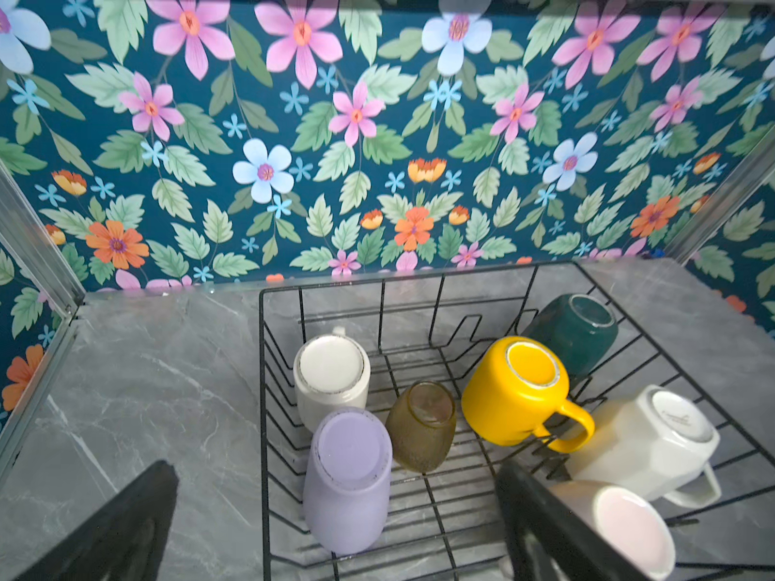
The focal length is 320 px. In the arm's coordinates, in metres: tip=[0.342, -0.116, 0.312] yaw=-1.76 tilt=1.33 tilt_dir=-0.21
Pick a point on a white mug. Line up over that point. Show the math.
White mug: at (635, 452)
Going straight down, the gripper lands: below the picture
Gap right in the picture ≈ 0.274 m
Gap up in the picture ≈ 0.091 m
Picture right, in the arm's axes = (cos(yaw), sin(yaw)) = (cos(-1.76), sin(-1.76)) = (-0.188, -0.982)
Picture up, in the arm's axes = (-sin(yaw), cos(yaw)) = (0.982, -0.188)
Move = gap right * picture right + gap up * picture up = 0.274 * (-0.188, -0.982) + 0.091 * (0.982, -0.188) = (0.038, -0.286) m
Target = tip + move = (0.342, -0.116) + (0.038, -0.286) = (0.380, -0.402) m
Distance to move = sqrt(0.038^2 + (-0.286)^2) = 0.289 m
Lined up before the move (within 0.02 m)? 0.289 >= 0.02, so no
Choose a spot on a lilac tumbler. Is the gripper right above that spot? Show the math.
Lilac tumbler: at (345, 482)
Going straight down, the gripper lands: below the picture
Gap right in the picture ≈ 0.012 m
Gap up in the picture ≈ 0.051 m
Picture right, in the arm's axes = (cos(yaw), sin(yaw)) = (cos(-1.76), sin(-1.76)) = (-0.188, -0.982)
Picture up, in the arm's axes = (-sin(yaw), cos(yaw)) = (0.982, -0.188)
Move = gap right * picture right + gap up * picture up = 0.012 * (-0.188, -0.982) + 0.051 * (0.982, -0.188) = (0.048, -0.021) m
Target = tip + move = (0.342, -0.116) + (0.048, -0.021) = (0.390, -0.137) m
Distance to move = sqrt(0.048^2 + (-0.021)^2) = 0.052 m
Lined up (within 0.02 m)? 0.052 >= 0.02, so no
